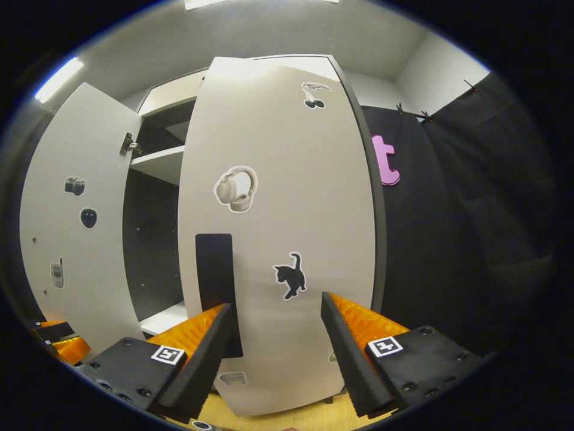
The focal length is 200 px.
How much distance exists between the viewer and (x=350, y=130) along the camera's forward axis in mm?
263

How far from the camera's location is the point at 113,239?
26.2 cm

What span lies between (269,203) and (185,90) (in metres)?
0.408

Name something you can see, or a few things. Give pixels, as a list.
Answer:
- handle (216, 281)

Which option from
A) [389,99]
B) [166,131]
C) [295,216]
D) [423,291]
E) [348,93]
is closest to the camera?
[295,216]

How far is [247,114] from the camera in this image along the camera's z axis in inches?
9.40

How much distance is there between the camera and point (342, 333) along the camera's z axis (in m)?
0.089

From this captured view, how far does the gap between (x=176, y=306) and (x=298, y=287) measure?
48.8cm

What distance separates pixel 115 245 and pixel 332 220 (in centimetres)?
40.8

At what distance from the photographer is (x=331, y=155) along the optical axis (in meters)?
0.250

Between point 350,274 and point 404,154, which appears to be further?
point 404,154

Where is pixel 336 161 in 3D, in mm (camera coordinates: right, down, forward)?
(70, -85, 250)

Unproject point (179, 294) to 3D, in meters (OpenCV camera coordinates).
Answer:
(-0.353, 0.301, 0.514)

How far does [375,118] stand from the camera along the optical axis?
0.843 m

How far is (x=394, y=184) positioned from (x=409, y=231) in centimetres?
25.4

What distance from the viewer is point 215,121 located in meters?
0.229

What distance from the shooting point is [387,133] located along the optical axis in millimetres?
822

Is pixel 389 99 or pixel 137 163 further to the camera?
pixel 389 99
